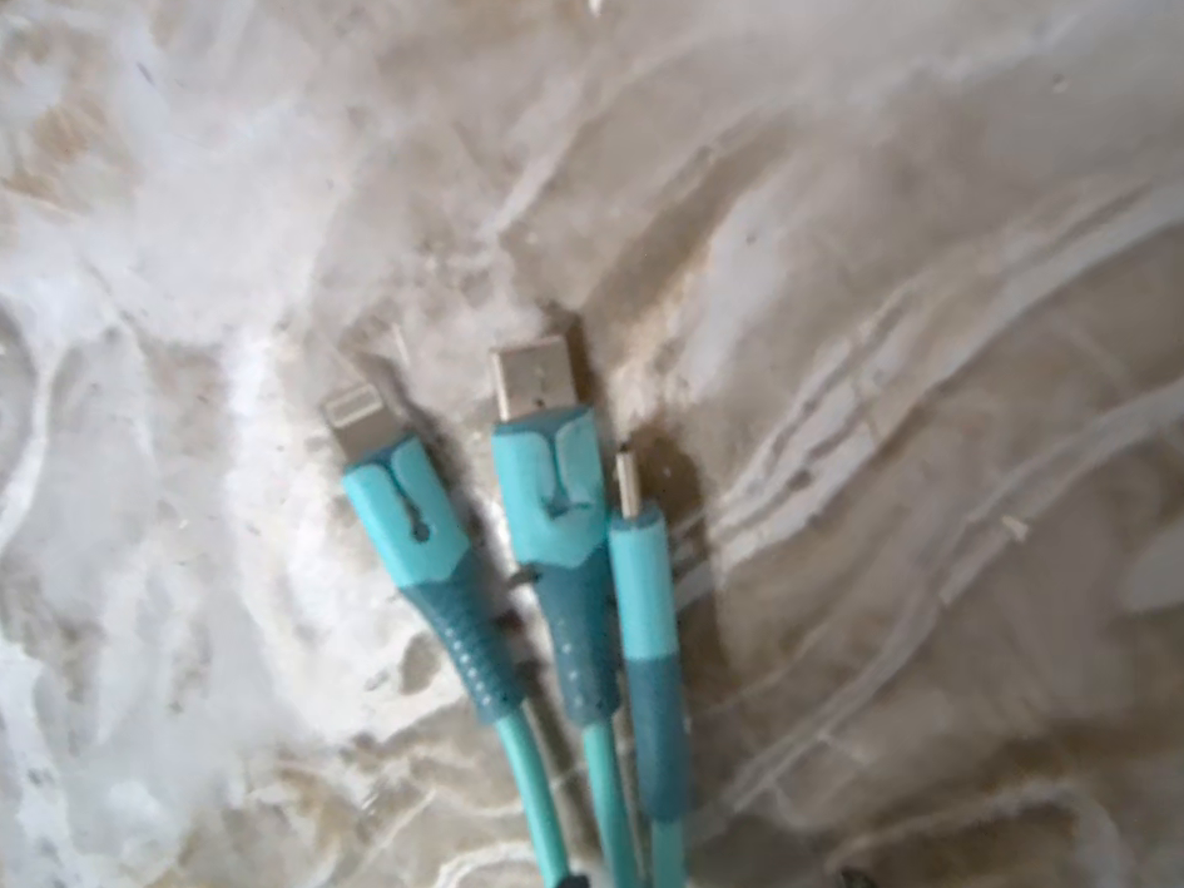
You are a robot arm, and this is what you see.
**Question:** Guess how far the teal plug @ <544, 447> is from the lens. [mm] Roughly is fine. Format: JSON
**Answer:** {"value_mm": 85}

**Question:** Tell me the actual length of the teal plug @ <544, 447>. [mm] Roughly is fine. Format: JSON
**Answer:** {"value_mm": 40}

